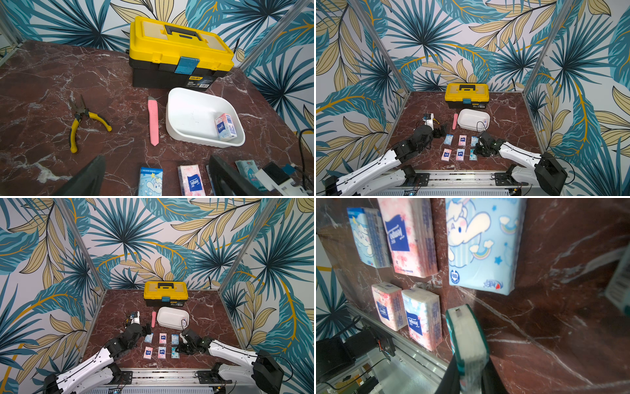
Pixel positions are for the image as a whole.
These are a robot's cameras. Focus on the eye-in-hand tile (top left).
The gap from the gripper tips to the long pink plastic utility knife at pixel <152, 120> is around 25.3 centimeters.
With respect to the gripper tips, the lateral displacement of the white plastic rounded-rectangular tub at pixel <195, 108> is 15.0 centimeters right.
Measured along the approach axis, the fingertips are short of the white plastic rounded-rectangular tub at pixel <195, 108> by 30.0 centimeters.
